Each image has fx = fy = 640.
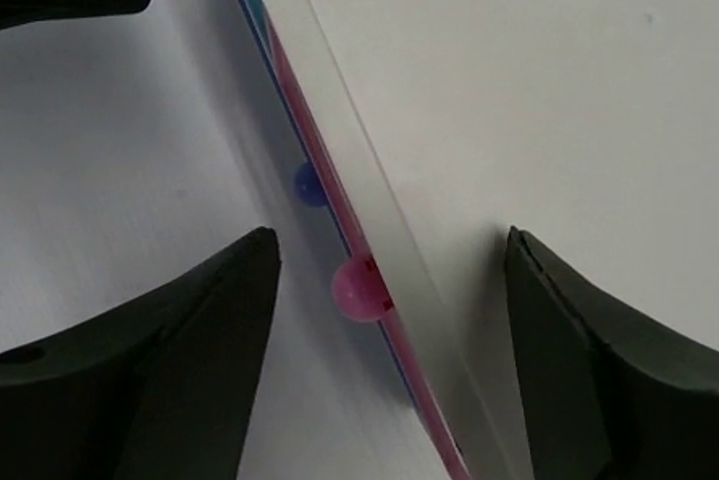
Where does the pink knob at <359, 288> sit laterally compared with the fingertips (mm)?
Left: 10 millimetres
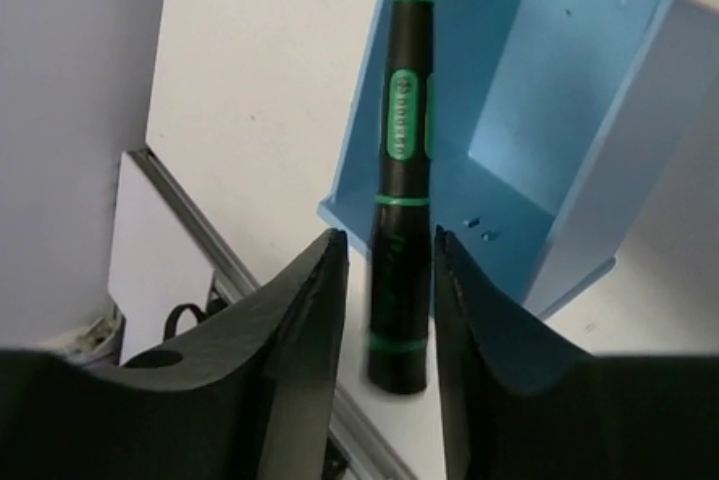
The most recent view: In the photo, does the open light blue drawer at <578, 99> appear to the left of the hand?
No
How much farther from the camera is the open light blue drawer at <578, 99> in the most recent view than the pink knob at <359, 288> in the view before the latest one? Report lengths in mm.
36 millimetres
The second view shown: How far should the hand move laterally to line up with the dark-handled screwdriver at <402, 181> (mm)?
Right: 3 millimetres
